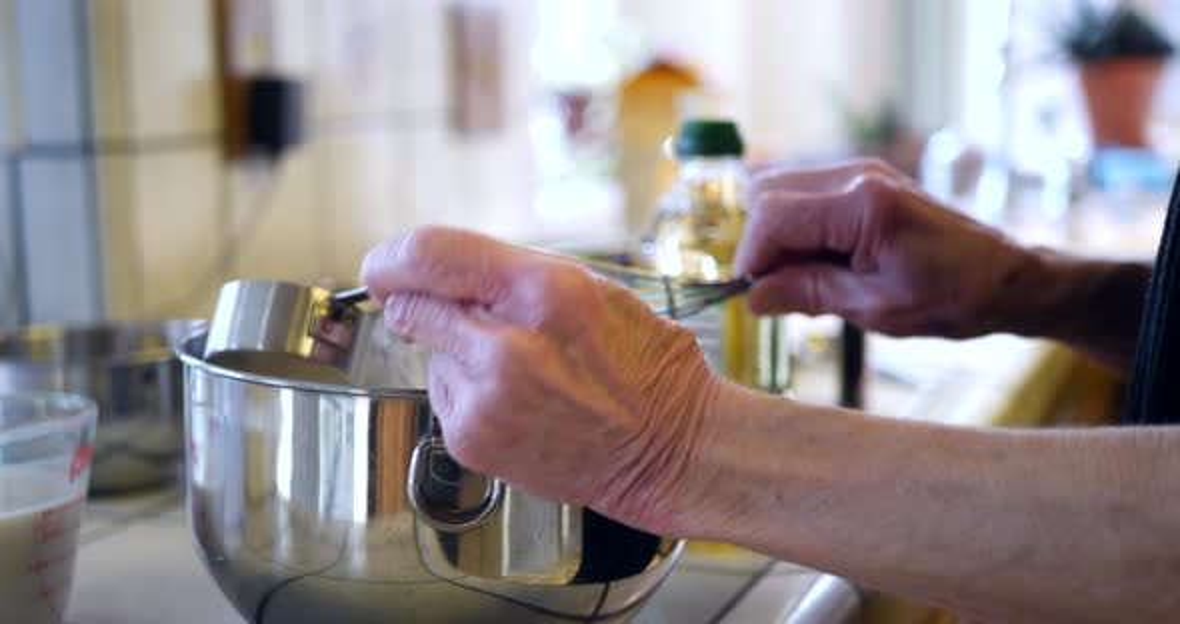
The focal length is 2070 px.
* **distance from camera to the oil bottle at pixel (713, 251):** 1.3 meters
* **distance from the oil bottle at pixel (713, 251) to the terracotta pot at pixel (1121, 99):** 1.8 meters
